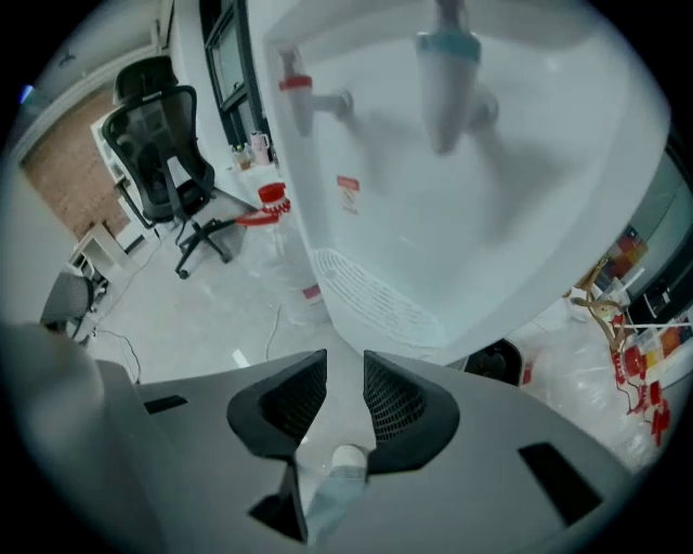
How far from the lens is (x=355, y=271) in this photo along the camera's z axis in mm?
245

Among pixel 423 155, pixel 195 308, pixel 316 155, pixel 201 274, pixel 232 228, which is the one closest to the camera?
pixel 423 155

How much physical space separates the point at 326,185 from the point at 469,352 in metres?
0.250

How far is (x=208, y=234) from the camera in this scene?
1.028 meters

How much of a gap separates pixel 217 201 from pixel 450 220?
262.2cm

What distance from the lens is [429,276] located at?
0.157 metres

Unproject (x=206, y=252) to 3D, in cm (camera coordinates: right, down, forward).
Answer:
(-112.4, -17.8, 107.1)

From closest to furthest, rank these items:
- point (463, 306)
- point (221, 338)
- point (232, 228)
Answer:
point (463, 306) < point (221, 338) < point (232, 228)

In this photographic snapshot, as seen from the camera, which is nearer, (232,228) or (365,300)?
(365,300)

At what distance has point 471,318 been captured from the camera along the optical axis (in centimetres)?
12.9

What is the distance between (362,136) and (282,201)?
31.5cm

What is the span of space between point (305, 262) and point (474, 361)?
0.580m

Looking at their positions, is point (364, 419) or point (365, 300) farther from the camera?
point (364, 419)

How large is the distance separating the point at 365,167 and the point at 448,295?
15.1cm

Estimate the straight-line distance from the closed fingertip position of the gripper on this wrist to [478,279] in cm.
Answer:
12.6

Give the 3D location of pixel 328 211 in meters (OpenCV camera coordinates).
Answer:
(-0.025, -0.090, 0.222)

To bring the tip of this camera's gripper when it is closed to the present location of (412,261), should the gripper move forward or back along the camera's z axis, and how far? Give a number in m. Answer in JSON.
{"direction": "forward", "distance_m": 0.058}

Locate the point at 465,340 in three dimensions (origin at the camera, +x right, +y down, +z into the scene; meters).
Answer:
(0.119, 0.066, 0.136)

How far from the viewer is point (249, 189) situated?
1.122m

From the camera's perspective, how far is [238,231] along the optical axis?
47.58 inches

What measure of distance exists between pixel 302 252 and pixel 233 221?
3.734 ft

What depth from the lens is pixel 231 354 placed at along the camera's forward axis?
0.591 m

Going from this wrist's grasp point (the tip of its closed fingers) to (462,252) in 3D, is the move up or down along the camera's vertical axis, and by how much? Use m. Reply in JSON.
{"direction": "up", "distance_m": 0.071}

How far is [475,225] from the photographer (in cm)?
9.4

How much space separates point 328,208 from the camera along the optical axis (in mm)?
217

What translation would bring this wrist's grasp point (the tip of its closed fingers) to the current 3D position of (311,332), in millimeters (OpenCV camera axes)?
(-137, 186, 537)

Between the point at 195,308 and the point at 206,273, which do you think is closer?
the point at 195,308
